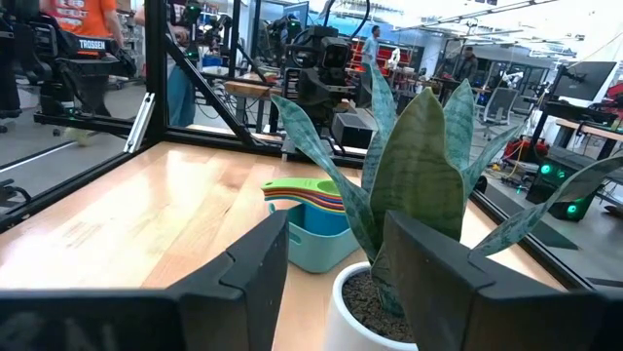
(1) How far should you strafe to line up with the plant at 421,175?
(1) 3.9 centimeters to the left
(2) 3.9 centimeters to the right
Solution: 2
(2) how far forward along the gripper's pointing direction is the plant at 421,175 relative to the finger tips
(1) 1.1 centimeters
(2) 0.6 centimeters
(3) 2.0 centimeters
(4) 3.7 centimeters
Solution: 4
